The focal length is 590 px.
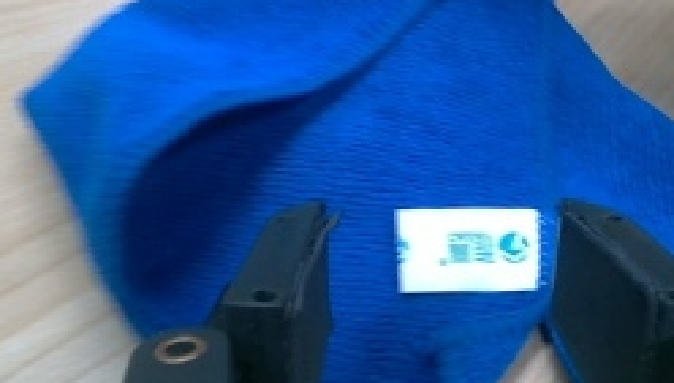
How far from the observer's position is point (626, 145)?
0.171m

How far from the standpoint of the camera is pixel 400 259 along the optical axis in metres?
0.138

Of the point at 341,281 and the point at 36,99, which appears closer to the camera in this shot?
the point at 341,281

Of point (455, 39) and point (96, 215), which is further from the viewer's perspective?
point (455, 39)

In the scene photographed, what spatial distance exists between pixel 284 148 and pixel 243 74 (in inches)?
0.82

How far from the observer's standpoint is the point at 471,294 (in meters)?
0.136

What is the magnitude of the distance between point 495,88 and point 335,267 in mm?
75

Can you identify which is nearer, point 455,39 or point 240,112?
point 240,112

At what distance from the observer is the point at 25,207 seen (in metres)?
0.158

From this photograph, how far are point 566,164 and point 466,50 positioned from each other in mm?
44

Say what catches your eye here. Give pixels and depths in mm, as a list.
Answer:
- small white sewn-in label (471,251): 139 mm

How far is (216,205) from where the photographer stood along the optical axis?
143mm

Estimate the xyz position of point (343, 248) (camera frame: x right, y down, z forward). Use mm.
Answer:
(2, 13, 136)

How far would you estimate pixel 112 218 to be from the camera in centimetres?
12.8

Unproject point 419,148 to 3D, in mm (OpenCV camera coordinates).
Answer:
(22, -11, 154)

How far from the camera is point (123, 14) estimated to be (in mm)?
160

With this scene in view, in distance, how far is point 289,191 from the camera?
147 mm

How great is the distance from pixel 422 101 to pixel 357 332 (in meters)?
0.067
